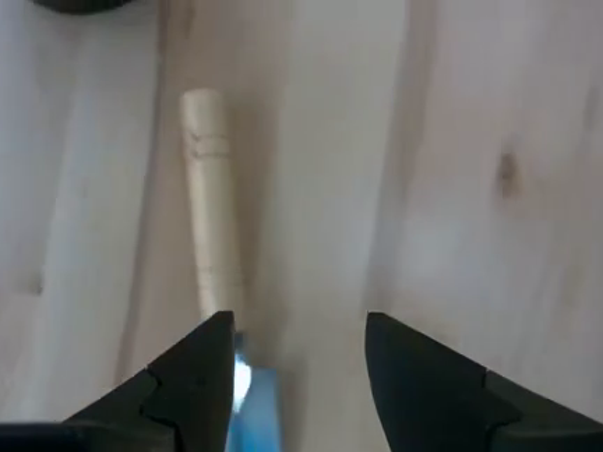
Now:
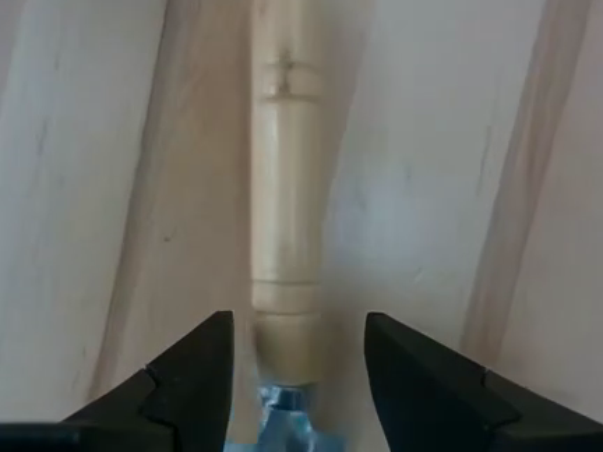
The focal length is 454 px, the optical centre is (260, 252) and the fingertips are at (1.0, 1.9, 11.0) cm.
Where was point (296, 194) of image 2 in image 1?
[218, 214]
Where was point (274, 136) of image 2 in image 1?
[200, 179]
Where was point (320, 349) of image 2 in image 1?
[250, 308]
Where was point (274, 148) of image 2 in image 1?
[201, 187]
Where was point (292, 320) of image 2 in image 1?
[223, 291]
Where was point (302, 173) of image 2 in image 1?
[220, 201]
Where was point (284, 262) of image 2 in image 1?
[213, 258]
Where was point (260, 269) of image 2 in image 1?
[201, 264]
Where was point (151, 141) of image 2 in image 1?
[147, 185]
